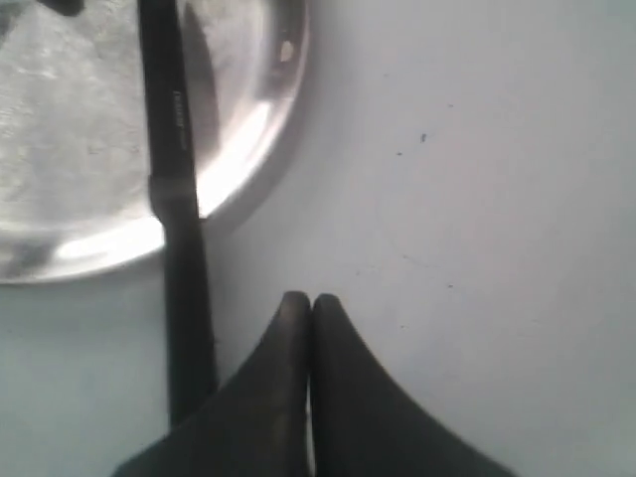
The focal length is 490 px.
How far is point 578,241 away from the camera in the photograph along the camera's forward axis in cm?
25.7

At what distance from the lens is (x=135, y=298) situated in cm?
23.3

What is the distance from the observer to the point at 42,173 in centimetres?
23.4

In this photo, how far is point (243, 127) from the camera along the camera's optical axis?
0.245m

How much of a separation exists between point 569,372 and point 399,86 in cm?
16.8

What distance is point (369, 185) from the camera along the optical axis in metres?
0.251

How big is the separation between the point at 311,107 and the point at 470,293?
12.5cm

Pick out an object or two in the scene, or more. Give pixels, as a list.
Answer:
- knife (178, 218)

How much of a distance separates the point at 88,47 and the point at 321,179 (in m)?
0.132

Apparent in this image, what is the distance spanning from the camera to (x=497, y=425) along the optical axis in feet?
0.787

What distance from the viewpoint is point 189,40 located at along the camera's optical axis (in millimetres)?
248

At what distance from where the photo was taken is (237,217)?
0.243 m

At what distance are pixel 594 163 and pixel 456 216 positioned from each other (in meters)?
0.082

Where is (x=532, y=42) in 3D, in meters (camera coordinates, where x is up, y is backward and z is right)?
(0.096, -0.272, 0.118)

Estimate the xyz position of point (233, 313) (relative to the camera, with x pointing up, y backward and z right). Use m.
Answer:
(-0.047, -0.237, -0.041)
